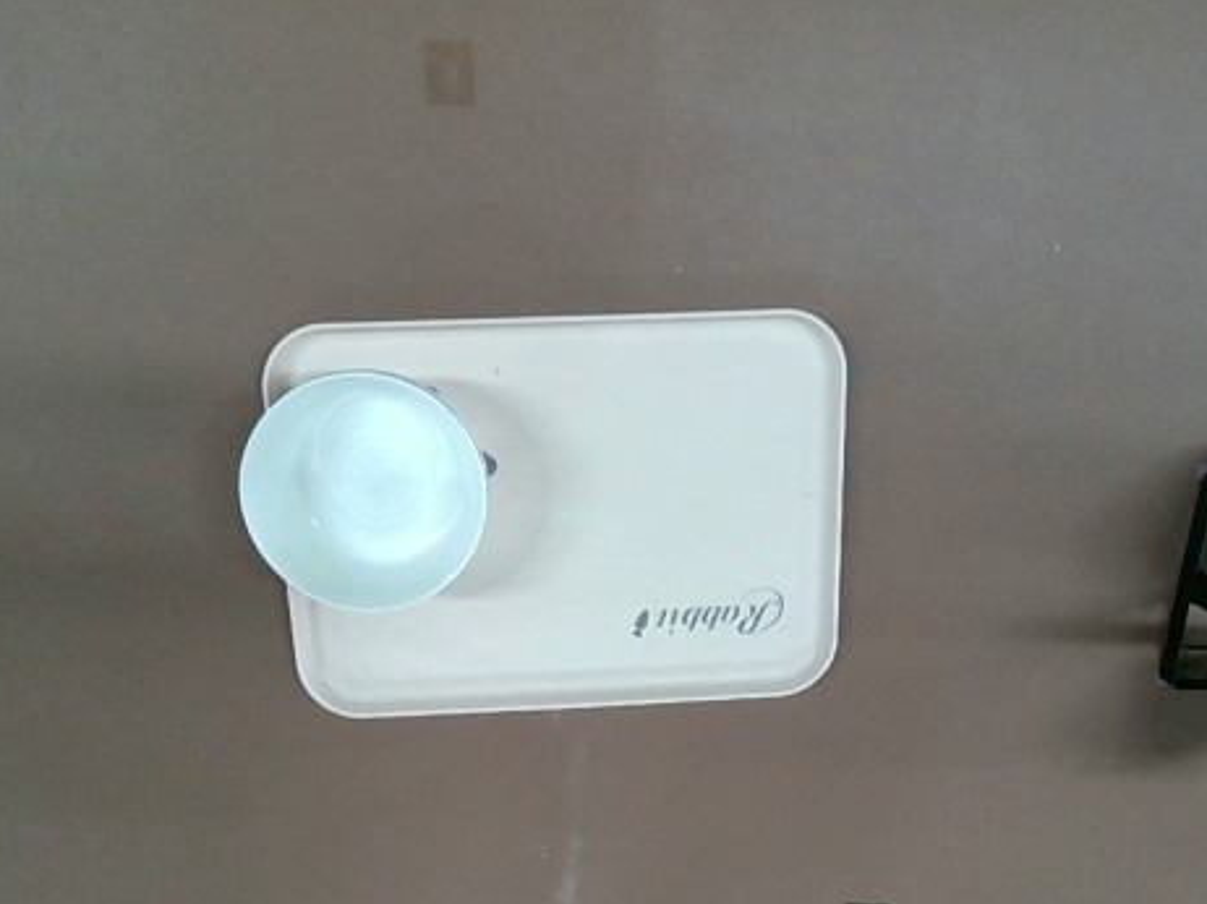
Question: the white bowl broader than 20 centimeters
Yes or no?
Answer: No

